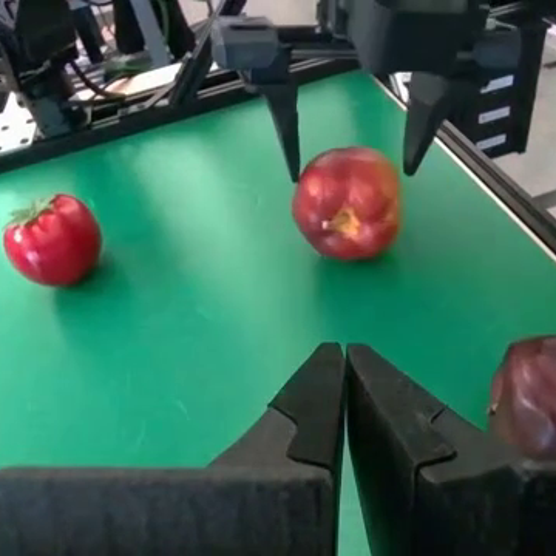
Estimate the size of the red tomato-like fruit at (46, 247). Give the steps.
Real size ≈ 6.7 cm
Endpoints: (12, 263), (98, 224)
Apparent size = √((98 − 12)² + (263 − 224)²) = 94 px
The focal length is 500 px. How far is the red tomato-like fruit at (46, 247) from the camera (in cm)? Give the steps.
Distance from the camera = focal length × real size ÷ apparent size = 500 × 6.7 ÷ 94 = 35.6 cm
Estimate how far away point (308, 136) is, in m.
0.503
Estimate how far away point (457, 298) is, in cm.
32.5
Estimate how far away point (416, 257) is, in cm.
35.9
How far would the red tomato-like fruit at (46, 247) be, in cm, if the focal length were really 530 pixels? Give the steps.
Distance from the camera = focal length × real size ÷ apparent size = 530 × 6.7 ÷ 94 = 37.8 cm
